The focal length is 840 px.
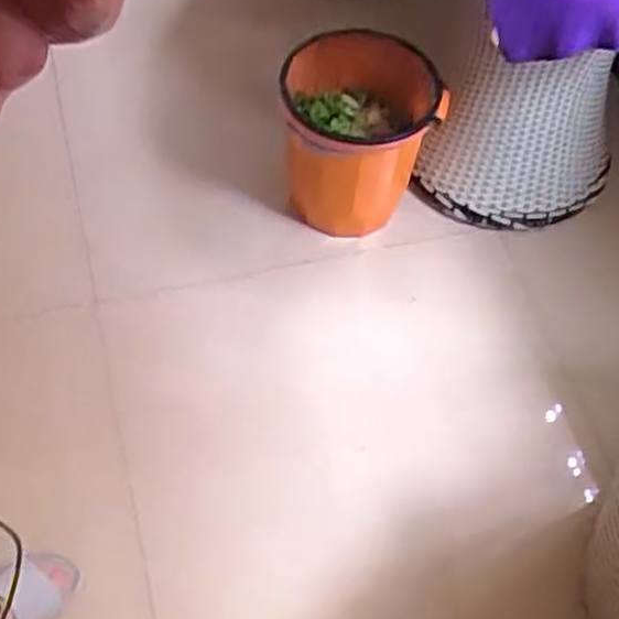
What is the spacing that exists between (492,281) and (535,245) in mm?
107

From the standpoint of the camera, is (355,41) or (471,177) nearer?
(355,41)

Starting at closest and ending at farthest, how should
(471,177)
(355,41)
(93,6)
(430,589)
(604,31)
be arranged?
1. (93,6)
2. (604,31)
3. (430,589)
4. (355,41)
5. (471,177)

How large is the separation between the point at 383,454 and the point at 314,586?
0.283 metres

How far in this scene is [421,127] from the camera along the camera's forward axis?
139.0 centimetres

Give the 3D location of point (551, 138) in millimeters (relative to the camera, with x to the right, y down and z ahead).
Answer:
(451, -317, 1614)

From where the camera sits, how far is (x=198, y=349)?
1.681 meters

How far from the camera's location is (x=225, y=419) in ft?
5.271

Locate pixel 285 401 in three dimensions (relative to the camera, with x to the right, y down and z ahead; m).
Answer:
(-0.046, 0.179, 1.620)

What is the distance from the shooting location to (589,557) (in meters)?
1.286

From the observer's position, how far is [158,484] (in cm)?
153.2

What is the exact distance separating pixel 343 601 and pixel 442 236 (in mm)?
723

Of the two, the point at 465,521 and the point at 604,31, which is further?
the point at 465,521

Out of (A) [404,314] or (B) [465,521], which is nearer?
(B) [465,521]

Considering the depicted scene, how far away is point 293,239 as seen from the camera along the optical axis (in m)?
1.724

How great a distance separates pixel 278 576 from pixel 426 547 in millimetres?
263

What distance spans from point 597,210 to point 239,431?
2.658ft

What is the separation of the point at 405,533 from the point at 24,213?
3.406 feet

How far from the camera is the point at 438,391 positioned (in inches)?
63.46

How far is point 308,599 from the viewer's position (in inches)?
54.78

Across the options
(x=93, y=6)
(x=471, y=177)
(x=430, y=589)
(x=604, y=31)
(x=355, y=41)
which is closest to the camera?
(x=93, y=6)

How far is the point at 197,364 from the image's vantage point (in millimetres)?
1666

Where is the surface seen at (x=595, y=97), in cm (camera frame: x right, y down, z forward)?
(50.0, -36.9, 152.0)
